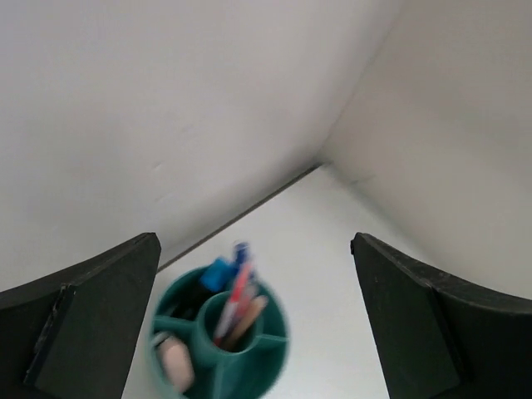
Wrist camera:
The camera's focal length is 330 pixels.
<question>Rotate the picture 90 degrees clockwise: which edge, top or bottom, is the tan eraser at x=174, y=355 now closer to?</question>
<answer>top</answer>
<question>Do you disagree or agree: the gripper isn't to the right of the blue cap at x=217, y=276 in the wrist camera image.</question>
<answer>disagree</answer>
